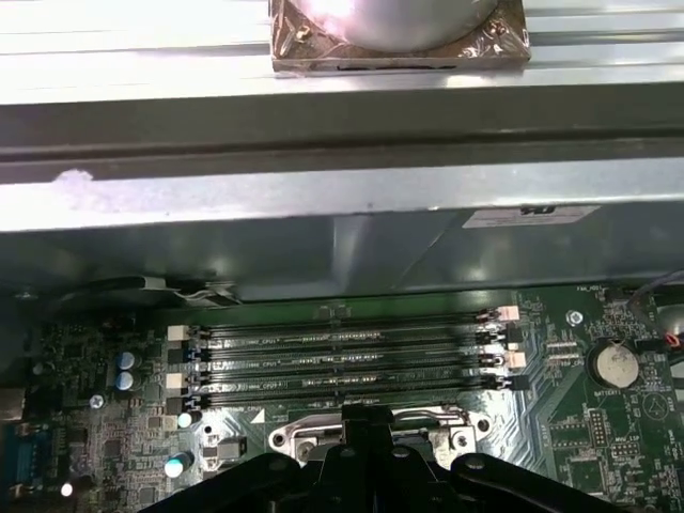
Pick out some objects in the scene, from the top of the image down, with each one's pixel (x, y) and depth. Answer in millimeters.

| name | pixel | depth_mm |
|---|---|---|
| metal server chassis | [126, 112] | 62 |
| black memory slot | [426, 322] | 206 |
| black memory slot | [326, 341] | 203 |
| black memory slot | [320, 354] | 201 |
| silver capacitor | [126, 360] | 192 |
| silver capacitor | [42, 368] | 193 |
| black memory slot | [366, 379] | 199 |
| silver capacitor | [126, 381] | 190 |
| green motherboard | [570, 388] | 203 |
| black memory slot | [341, 393] | 198 |
| silver capacitor | [185, 420] | 187 |
| silver capacitor | [176, 464] | 183 |
| silver capacitor | [77, 486] | 181 |

